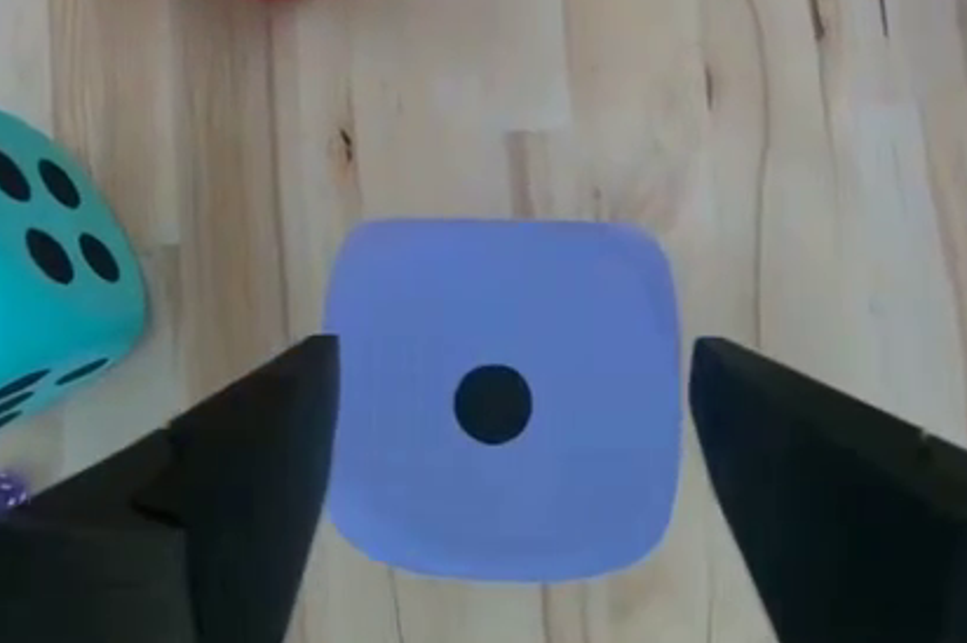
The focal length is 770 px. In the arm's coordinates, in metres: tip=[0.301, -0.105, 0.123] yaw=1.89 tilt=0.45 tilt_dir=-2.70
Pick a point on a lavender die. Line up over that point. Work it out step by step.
Lavender die: at (501, 395)
Where the gripper would land: (511, 345)
Gap right in the image ~ -0.003 m
Gap up in the image ~ -0.011 m
Image right, in the arm's axes = (cos(yaw), sin(yaw)) = (cos(1.89), sin(1.89)) = (-0.314, 0.949)
Image up, in the arm's axes = (-sin(yaw), cos(yaw)) = (-0.949, -0.314)
Move = gap right * image right + gap up * image up = -0.003 * (-0.314, 0.949) + (-0.011) * (-0.949, -0.314) = (0.011, 0.001) m
Goal = tip + move = (0.301, -0.105) + (0.011, 0.001) = (0.312, -0.104) m
Distance to move = sqrt(0.011**2 + 0.001**2) = 0.011 m
Lined up before moving (within 0.02 m)? 0.011 < 0.02, so yes
